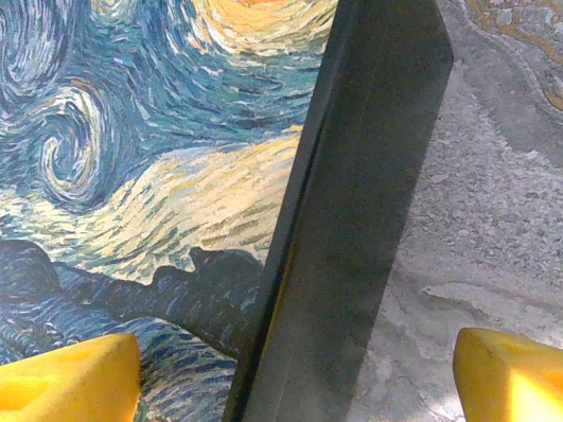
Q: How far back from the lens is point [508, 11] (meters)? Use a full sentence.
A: From the viewpoint of this photo, point [508, 11] is 0.134 m away.
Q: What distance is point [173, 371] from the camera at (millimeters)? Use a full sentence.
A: From where the picture was taken, point [173, 371] is about 89 mm away.
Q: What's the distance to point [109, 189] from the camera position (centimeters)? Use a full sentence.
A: Measured from the camera, point [109, 189] is 10.3 cm away.
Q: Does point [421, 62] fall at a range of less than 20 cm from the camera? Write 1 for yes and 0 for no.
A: 1
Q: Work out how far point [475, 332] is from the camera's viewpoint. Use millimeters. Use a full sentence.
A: Point [475, 332] sits 86 mm from the camera.
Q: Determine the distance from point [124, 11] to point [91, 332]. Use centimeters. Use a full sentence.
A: Going straight from point [124, 11] to point [91, 332] covers 8.1 cm.
